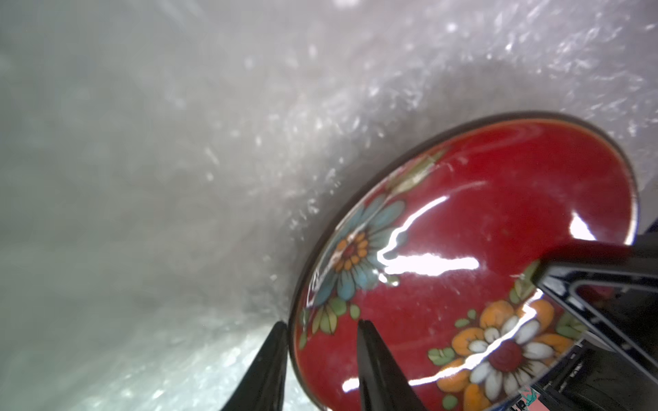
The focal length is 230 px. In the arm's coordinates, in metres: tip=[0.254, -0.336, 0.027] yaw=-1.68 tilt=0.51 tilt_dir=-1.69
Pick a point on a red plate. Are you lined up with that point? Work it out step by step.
Red plate: pixel (499, 231)
Where the gripper would land: (316, 316)
Error right in the image ≈ 0.094 m
Error up in the image ≈ 0.022 m
Image right, in the arm's axes = (cos(yaw), sin(yaw)) = (cos(-1.68), sin(-1.68)) = (-0.109, -0.994)
Image up, in the arm's axes = (-sin(yaw), cos(yaw)) = (0.994, -0.109)
Move = error right × image right + error up × image up = 0.094 × (-0.109, -0.994) + 0.022 × (0.994, -0.109) = (0.012, -0.096) m
New position = tip + move = (0.254, -0.336) + (0.012, -0.096) = (0.266, -0.432) m
Length of the move = √(0.012² + (-0.096)²) = 0.097 m
Lined up (within 0.02 m)? 0.097 ≥ 0.02, so no
